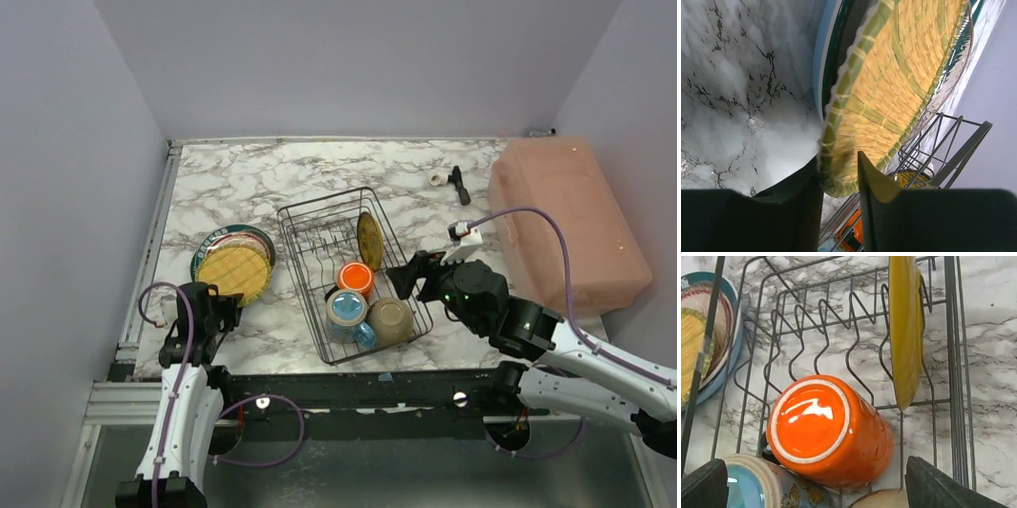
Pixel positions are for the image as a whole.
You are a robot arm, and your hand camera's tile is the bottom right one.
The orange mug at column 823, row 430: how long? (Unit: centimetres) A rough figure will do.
12cm
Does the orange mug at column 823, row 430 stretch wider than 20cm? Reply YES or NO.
NO
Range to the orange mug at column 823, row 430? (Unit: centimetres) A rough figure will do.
29cm
